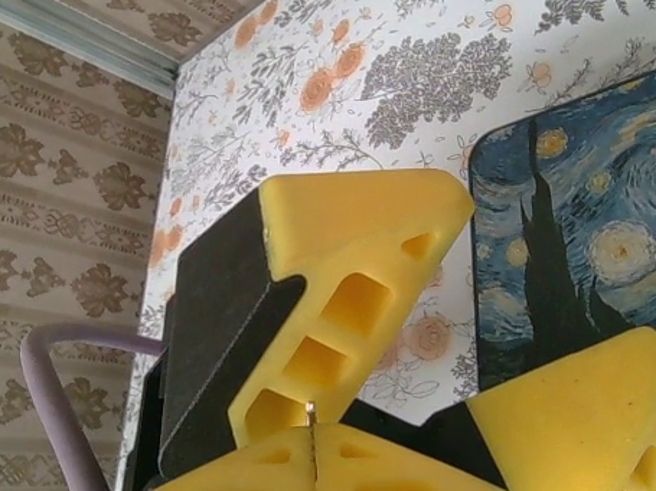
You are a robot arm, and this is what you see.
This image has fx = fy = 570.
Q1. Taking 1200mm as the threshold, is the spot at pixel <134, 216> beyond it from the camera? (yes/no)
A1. no

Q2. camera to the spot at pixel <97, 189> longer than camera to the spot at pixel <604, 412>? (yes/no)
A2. yes

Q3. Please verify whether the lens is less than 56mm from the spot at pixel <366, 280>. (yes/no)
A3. no

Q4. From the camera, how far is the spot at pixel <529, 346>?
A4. about 221mm

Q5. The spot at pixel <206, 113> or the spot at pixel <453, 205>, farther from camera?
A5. the spot at pixel <206, 113>

